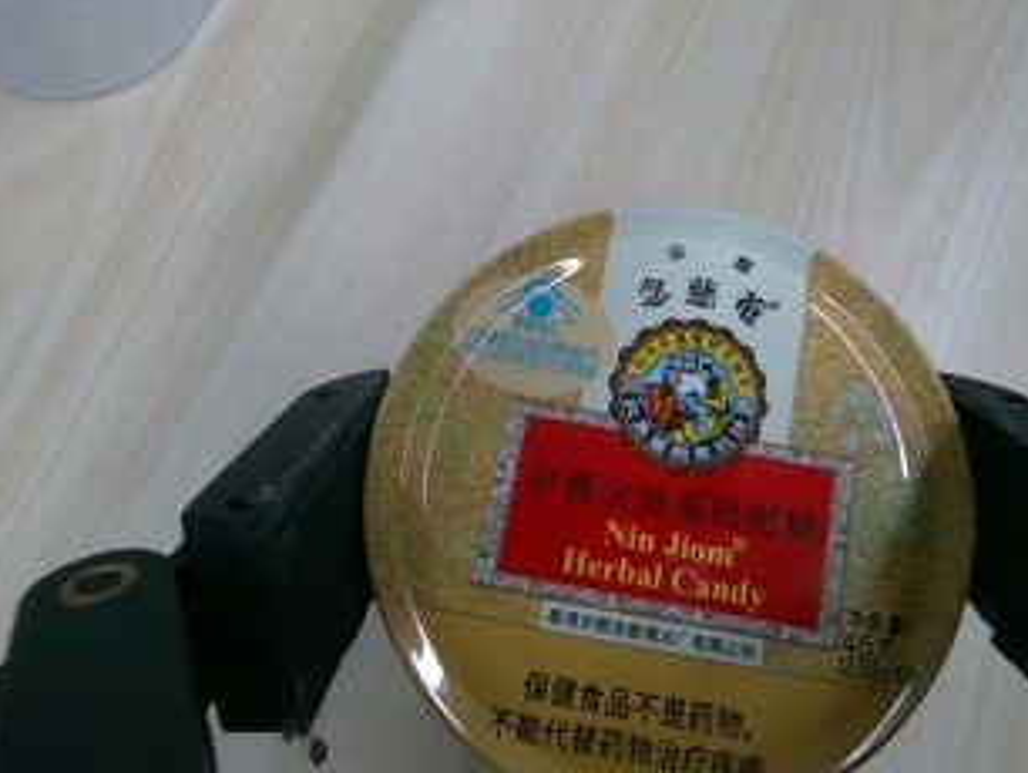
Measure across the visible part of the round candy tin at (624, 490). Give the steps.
Physical size ≈ 6.6 cm
Edge pixels: (367, 490), (969, 490)
Size in pixels = 969 - 367 = 602 px
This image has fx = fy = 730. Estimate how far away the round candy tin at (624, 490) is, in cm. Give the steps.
Distance = focal length * physical size / size in pixels = 730 * 6.6 / 602 = 8.0 cm
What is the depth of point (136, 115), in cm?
16.0
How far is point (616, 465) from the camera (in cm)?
8.0
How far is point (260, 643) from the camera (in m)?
0.067
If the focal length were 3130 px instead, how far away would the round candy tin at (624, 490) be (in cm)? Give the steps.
Distance = focal length * physical size / size in pixels = 3130 * 6.6 / 602 = 34.3 cm
